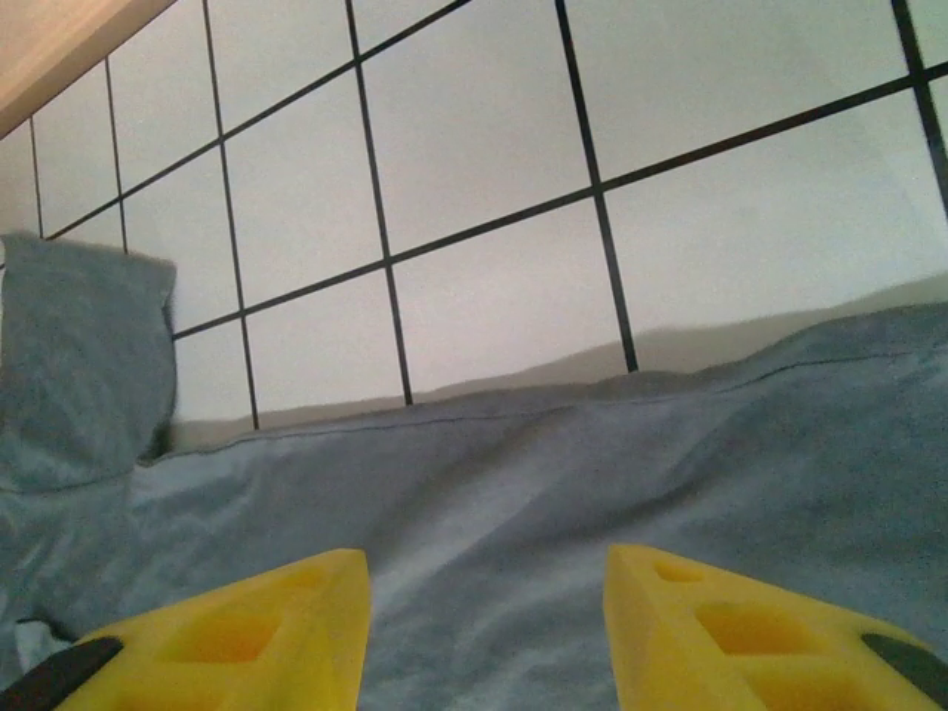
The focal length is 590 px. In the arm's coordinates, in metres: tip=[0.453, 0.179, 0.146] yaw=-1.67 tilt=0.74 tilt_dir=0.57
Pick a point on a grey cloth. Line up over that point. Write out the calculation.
Grey cloth: at (86, 378)
Where the gripper would land: (666, 485)
Error right in the image ≈ -0.370 m
Error up in the image ≈ 0.056 m
Image right, in the arm's axes = (cos(yaw), sin(yaw)) = (cos(-1.67), sin(-1.67)) = (-0.099, -0.995)
Image up, in the arm's axes = (-sin(yaw), cos(yaw)) = (0.995, -0.099)
Move = error right × image right + error up × image up = -0.370 × (-0.099, -0.995) + 0.056 × (0.995, -0.099) = (0.092, 0.363) m
Goal = tip + move = (0.453, 0.179) + (0.092, 0.363) = (0.545, 0.542) m
Distance to move = √(0.092² + 0.363²) = 0.374 m
Lined up before moving (within 0.02 m)? 0.374 ≥ 0.02, so no
